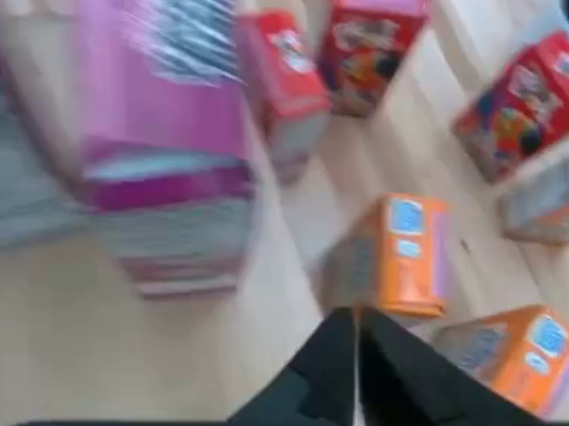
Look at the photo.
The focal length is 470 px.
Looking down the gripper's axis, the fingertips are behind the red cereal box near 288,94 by 19.8 cm.
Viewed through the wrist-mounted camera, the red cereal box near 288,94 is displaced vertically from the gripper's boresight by 4.3 cm up.
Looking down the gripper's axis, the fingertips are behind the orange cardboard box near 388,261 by 15.0 cm.
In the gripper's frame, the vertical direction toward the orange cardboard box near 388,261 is down.
